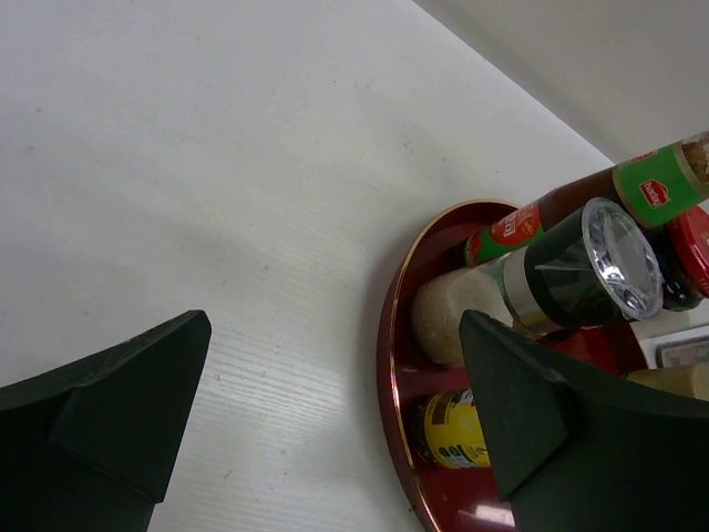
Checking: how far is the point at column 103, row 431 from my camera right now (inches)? Maybe 3.4in.
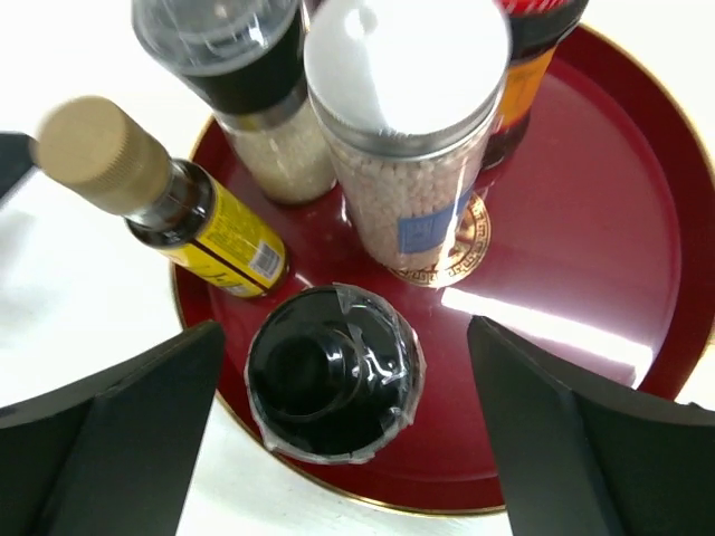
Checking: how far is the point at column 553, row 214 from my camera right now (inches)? Maybe 10.1in.
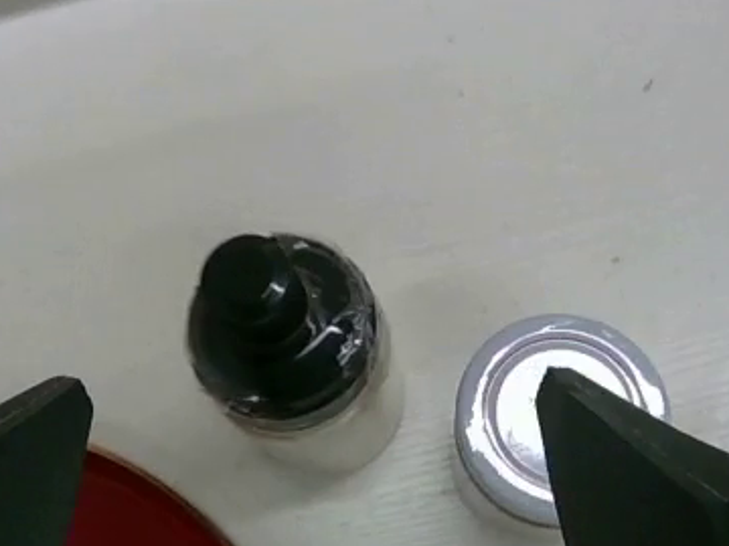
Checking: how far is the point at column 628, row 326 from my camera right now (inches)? Maybe 13.3in.
